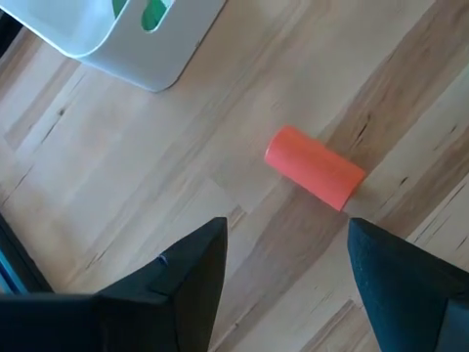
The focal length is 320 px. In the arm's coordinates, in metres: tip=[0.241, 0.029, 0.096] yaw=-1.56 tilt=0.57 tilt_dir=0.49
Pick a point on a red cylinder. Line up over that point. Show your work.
Red cylinder: pixel (316, 169)
Where the gripper would land: (327, 230)
Gap right in the picture ≈ -0.003 m
Gap up in the picture ≈ 0.038 m
Picture right, in the arm's axes = (cos(yaw), sin(yaw)) = (cos(-1.56), sin(-1.56)) = (0.011, -1.000)
Picture up, in the arm's axes = (-sin(yaw), cos(yaw)) = (1.000, 0.011)
Move = gap right × picture right + gap up × picture up = -0.003 × (0.011, -1.000) + 0.038 × (1.000, 0.011) = (0.038, 0.003) m
Goal = tip + move = (0.241, 0.029) + (0.038, 0.003) = (0.279, 0.032) m
Distance to move = √(0.038² + 0.003²) = 0.038 m
Lined up to begin with (within 0.02 m)? 0.038 ≥ 0.02, so no
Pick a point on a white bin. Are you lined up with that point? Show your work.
White bin: pixel (136, 44)
Where the gripper would land: (327, 230)
Gap right in the picture ≈ -0.113 m
Gap up in the picture ≈ 0.121 m
Picture right, in the arm's axes = (cos(yaw), sin(yaw)) = (cos(-1.56), sin(-1.56)) = (0.011, -1.000)
Picture up, in the arm's axes = (-sin(yaw), cos(yaw)) = (1.000, 0.011)
Move = gap right × picture right + gap up × picture up = -0.113 × (0.011, -1.000) + 0.121 × (1.000, 0.011) = (0.120, 0.114) m
Goal = tip + move = (0.241, 0.029) + (0.120, 0.114) = (0.361, 0.143) m
Distance to move = √(0.120² + 0.114²) = 0.166 m
Lined up (within 0.02 m)? 0.166 ≥ 0.02, so no
